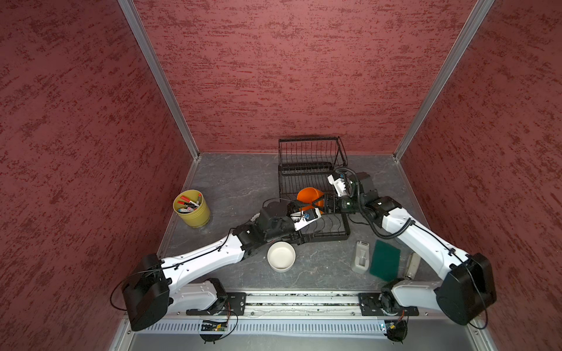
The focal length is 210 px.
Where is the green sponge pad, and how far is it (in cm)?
(385, 262), 85.2 cm
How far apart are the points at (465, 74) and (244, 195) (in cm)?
105.2
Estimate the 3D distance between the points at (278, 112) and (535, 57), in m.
0.863
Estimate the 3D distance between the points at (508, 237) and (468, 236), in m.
0.149
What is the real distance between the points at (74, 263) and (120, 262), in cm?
15.9
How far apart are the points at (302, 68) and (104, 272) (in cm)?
99.6
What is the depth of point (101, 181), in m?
0.637
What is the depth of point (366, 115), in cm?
106.7
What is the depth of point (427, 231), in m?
0.497
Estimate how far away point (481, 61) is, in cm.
74.9
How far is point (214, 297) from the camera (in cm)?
62.0
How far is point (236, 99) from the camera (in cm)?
100.0
